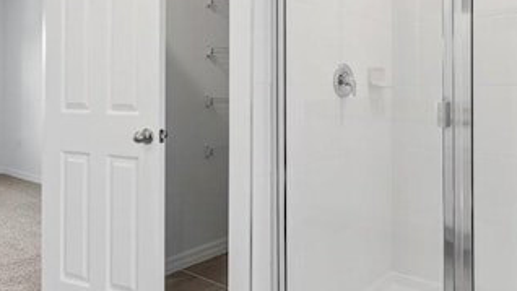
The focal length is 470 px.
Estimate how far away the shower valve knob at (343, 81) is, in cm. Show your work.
Edges: (343, 63), (343, 98)
True size ≈ 15.4 cm
Apparent size = 98 - 63 = 35 px
Distance from the camera = focal length · true size / apparent size = 470 · 15.4 / 35 = 206.8 cm
